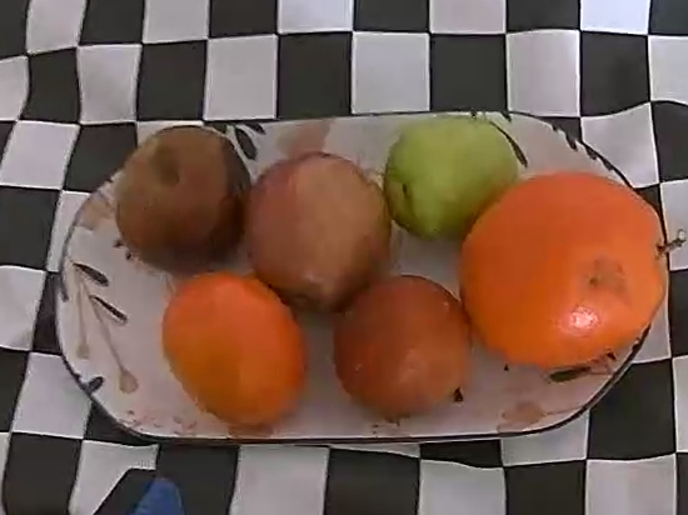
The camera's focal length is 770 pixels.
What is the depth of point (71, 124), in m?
0.379
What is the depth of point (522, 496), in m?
0.311
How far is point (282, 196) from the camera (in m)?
0.303
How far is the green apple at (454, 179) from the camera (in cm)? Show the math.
True span ≈ 5.5 cm
Endpoints: (454, 114), (454, 241)
Apparent span = 241 − 114 = 127 px
Depth = focal length × true span / apparent span = 770 × 5.5 / 127 = 33.3 cm
